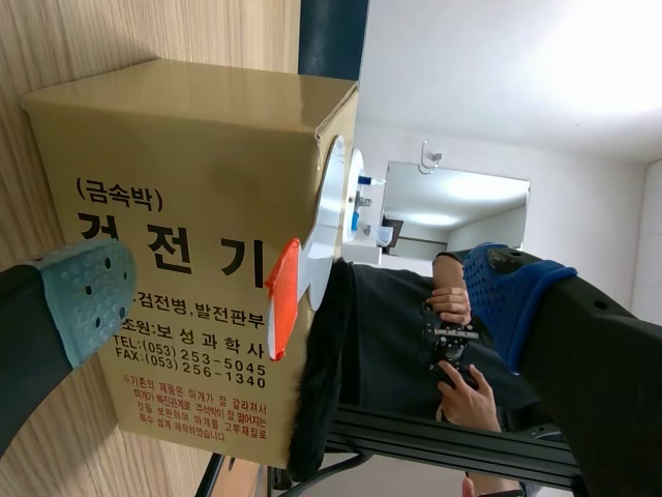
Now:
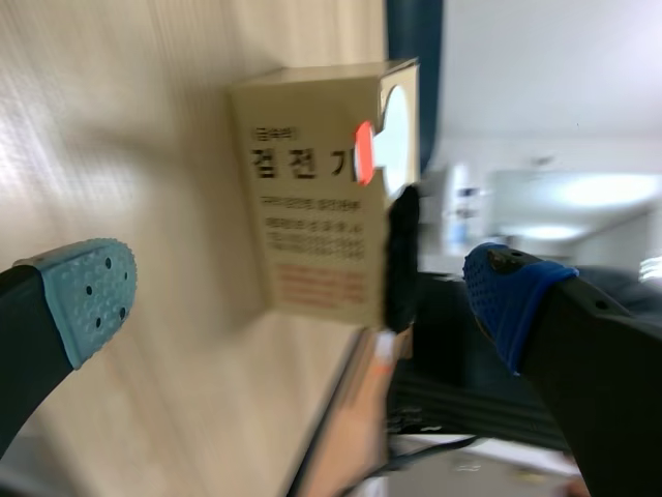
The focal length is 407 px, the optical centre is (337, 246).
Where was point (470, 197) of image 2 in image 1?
[363, 185]
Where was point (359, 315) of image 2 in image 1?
[255, 451]
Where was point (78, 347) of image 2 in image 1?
on the gripper
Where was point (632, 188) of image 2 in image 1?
[504, 190]
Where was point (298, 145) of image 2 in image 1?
[164, 220]
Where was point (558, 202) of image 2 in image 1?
[441, 196]
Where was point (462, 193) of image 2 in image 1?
[356, 179]
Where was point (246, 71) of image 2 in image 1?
[71, 64]
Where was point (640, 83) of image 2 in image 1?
[521, 96]
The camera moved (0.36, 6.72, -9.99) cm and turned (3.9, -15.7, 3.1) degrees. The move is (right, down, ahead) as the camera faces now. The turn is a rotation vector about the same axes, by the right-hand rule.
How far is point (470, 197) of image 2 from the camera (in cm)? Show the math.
Match in image 1: (363, 185)
Lens distortion: small
With the camera's turn undone = (363, 185) rotated by (-3.9, 15.7, -3.1) degrees = (476, 206)
Parallax in y = 206 − 197 = 9 px, too small to triangulate
Depth by eye ≈ 270.4 cm
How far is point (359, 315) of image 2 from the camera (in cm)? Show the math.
Match in image 1: (255, 451)
Lens distortion: small
With the camera's turn undone = (255, 451) rotated by (-3.9, 15.7, -3.1) degrees = (379, 485)
Parallax in y = 485 − 315 = 170 px
Pixels from centre = 485 − 246 = 239 px
Depth = (focal length × move down − pixels from centre × move ahead) / parallax = (407 × 6.72 − 239 × (-9.99)) / 170 = (2735.04 − (-2387.61)) / 170 = 5122.65 / 170 = 30.1 cm
